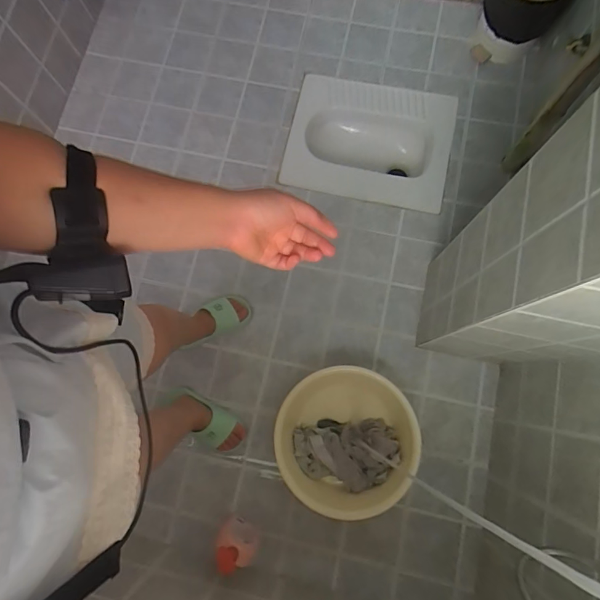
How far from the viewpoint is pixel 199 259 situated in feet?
3.767

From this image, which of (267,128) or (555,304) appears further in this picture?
(267,128)

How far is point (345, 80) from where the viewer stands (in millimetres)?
1309

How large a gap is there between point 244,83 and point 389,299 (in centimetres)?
83.4

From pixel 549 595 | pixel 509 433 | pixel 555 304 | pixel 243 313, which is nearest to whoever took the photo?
pixel 555 304

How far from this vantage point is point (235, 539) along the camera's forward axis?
3.016 feet

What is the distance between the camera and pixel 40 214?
0.953ft

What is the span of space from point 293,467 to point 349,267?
56.9cm

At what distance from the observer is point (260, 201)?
377 mm

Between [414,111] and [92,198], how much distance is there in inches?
49.70

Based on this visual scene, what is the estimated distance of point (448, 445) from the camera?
3.488 feet

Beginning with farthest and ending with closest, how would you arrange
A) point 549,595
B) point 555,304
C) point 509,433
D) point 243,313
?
point 243,313 > point 509,433 > point 549,595 > point 555,304

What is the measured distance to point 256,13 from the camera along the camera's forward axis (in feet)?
4.266

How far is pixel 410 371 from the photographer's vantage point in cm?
110.4

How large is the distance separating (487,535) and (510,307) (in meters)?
0.708

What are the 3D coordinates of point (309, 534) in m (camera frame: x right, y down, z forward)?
(0.025, 0.609, 1.041)

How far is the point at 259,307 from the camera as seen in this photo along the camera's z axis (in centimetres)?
119.5

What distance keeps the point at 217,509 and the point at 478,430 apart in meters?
0.721

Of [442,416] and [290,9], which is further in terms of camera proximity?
[290,9]

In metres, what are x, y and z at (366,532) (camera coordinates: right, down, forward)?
(0.173, 0.601, 1.035)

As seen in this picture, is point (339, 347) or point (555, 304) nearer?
point (555, 304)

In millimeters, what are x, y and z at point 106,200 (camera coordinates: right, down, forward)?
(-150, -77, 311)

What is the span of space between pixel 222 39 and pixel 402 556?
5.192 feet
